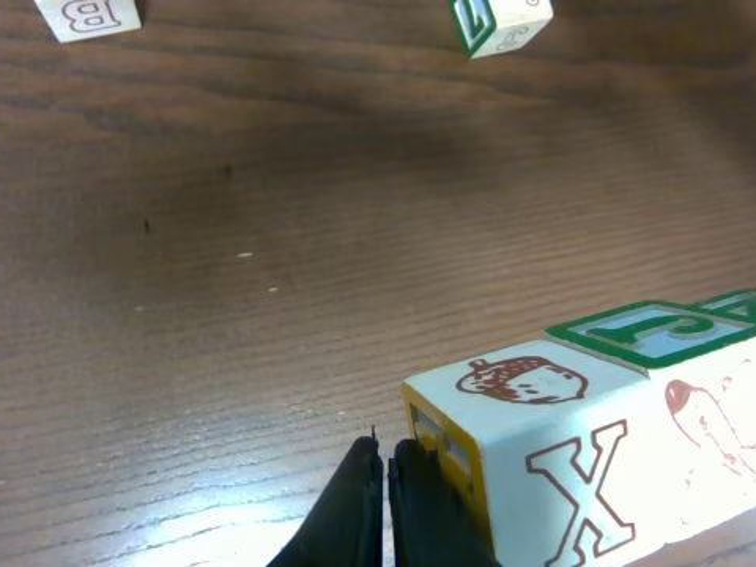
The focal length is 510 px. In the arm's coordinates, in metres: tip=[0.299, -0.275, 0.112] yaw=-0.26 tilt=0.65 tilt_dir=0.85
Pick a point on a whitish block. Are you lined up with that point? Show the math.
Whitish block: pixel (500, 24)
Spot straight below the gripper: (290, 400)
Error right in the image ≈ 0.077 m
Error up in the image ≈ 0.158 m
Image right, in the arm's axes = (cos(yaw), sin(yaw)) = (cos(-0.26), sin(-0.26)) = (0.966, -0.257)
Image up, in the arm's axes = (-sin(yaw), cos(yaw)) = (0.257, 0.966)
Move = error right · image right + error up · image up = 0.077 · (0.966, -0.257) + 0.158 · (0.257, 0.966) = (0.115, 0.133) m
New position = tip + move = (0.299, -0.275) + (0.115, 0.133) = (0.414, -0.142) m
Length of the move = √(0.115² + 0.133²) = 0.176 m
Lined up (within 0.02 m)? 0.176 ≥ 0.02, so no
